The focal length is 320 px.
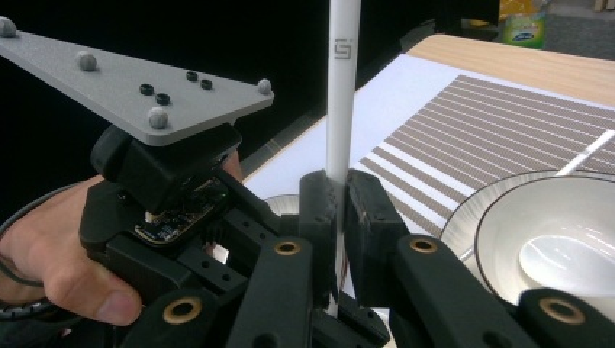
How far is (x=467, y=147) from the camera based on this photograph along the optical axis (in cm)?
36.4

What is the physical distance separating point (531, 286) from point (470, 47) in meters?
0.408

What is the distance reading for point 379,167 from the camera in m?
0.401

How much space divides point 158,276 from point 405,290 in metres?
0.098

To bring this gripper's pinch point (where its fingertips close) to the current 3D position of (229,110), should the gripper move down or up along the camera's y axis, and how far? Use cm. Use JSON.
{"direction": "up", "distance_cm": 3.3}

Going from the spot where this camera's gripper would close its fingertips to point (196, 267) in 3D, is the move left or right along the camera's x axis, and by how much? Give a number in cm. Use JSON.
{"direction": "left", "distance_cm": 5.5}

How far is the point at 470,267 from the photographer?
27.1cm

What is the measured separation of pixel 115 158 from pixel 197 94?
4.0 cm

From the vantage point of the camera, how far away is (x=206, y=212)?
151mm

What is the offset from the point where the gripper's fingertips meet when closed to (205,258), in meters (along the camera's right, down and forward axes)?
(-0.054, 0.031, 0.026)

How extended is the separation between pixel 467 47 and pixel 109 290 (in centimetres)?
56.9

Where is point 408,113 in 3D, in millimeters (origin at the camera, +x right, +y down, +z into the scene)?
(142, -85, 443)

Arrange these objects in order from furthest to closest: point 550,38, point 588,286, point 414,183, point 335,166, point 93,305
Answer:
point 550,38, point 414,183, point 588,286, point 93,305, point 335,166

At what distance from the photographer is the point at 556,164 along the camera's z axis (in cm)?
30.6

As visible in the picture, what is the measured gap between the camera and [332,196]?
88mm

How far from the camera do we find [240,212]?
164 mm

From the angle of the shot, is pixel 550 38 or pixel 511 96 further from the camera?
pixel 550 38

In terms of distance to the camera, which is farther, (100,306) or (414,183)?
(414,183)

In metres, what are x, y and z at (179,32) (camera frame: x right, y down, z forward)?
(-0.226, -0.250, 0.555)

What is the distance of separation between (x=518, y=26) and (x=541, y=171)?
60.16 inches

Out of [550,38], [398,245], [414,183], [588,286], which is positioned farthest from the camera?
[550,38]

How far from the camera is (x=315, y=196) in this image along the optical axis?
8.5cm

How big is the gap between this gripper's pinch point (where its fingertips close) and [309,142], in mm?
389

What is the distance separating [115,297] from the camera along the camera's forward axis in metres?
0.126

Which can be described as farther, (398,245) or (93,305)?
(93,305)

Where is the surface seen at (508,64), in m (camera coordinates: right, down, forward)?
(0.285, -0.155, 0.442)
